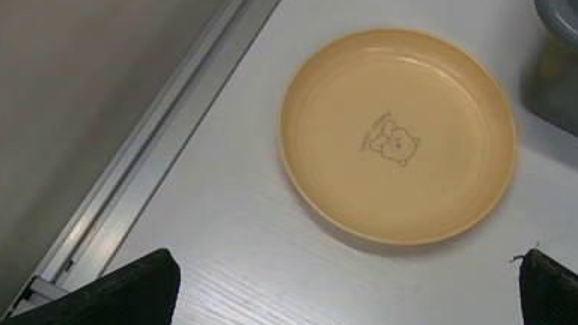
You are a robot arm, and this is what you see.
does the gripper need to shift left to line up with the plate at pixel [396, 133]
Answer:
No
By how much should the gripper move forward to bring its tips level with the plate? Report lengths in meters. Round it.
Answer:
0.28
